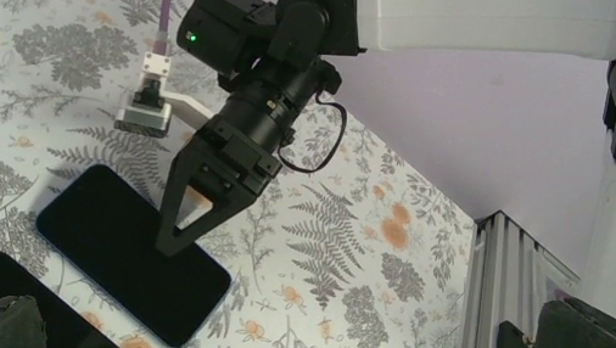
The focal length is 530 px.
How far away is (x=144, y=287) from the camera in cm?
40.1

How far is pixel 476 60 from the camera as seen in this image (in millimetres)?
710

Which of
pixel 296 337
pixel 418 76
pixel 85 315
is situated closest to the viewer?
pixel 85 315

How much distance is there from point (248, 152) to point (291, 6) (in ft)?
0.37

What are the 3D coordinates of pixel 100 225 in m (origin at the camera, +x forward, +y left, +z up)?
(0.406, 0.162, -0.040)

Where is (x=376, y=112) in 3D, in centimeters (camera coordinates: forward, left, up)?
(79.3, -10.2, 9.3)

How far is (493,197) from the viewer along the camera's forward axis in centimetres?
80.9

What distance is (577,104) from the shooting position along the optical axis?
27.54 inches

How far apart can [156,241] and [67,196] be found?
0.08 m

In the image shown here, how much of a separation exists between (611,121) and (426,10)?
0.15 meters

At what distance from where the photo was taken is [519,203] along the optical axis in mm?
802

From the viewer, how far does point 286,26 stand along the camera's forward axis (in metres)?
0.39

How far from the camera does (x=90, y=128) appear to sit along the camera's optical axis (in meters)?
0.46

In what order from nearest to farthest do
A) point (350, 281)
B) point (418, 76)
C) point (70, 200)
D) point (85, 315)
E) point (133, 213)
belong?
point (85, 315) → point (70, 200) → point (133, 213) → point (350, 281) → point (418, 76)

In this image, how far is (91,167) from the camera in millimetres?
432

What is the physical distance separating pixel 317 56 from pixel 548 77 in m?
0.42

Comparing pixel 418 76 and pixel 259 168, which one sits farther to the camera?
pixel 418 76

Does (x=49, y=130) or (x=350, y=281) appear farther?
(x=350, y=281)

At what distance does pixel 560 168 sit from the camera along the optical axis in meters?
0.75

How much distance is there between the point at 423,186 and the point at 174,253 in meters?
0.41

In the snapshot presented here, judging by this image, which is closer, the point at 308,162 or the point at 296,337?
the point at 296,337

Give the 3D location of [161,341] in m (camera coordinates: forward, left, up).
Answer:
(0.392, 0.109, -0.123)

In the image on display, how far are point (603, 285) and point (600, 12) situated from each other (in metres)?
0.20
